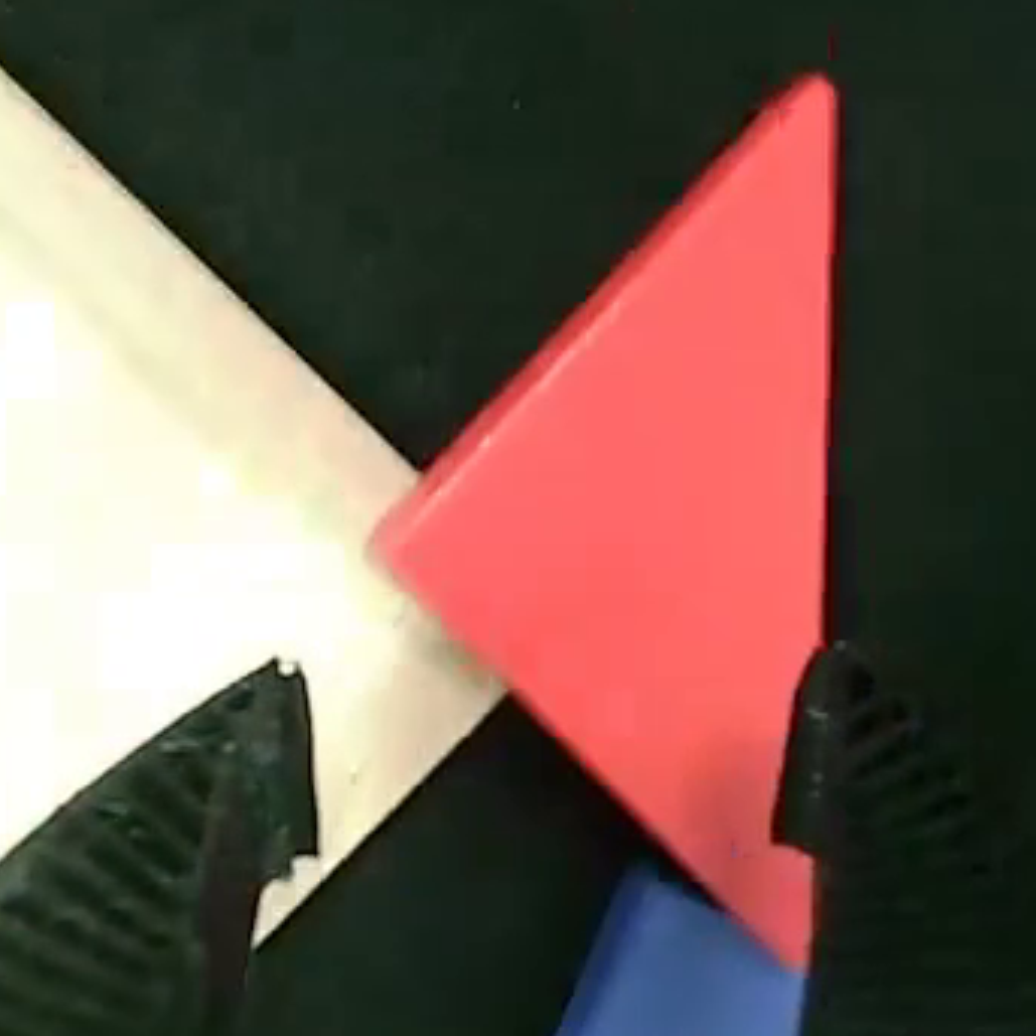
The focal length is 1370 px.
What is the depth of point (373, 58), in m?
0.143
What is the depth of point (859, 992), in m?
0.087
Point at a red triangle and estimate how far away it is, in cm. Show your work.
Position in the image: (611, 536)
Edges: (397, 510), (823, 522)
Span in pixels = √((823 - 397)² + (522 - 510)²) = 426 px
Real span ≈ 4.8 cm
Depth = focal length · real span / span in pixels = 1370 · 4.8 / 426 = 15.4 cm
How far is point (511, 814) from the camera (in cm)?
16.1
